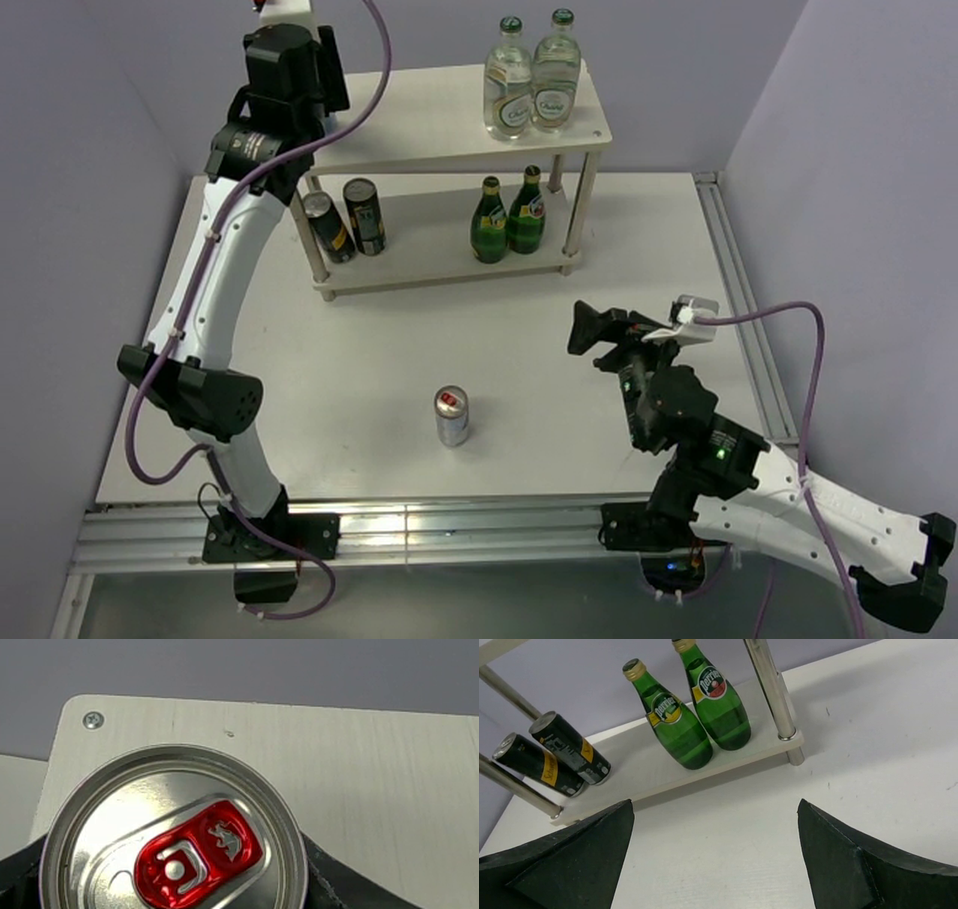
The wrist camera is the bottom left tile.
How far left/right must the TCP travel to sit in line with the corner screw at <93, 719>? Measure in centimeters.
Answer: 5.9 cm to the left
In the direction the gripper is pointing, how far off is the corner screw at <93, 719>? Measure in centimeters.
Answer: 11.7 cm
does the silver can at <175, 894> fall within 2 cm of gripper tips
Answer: no
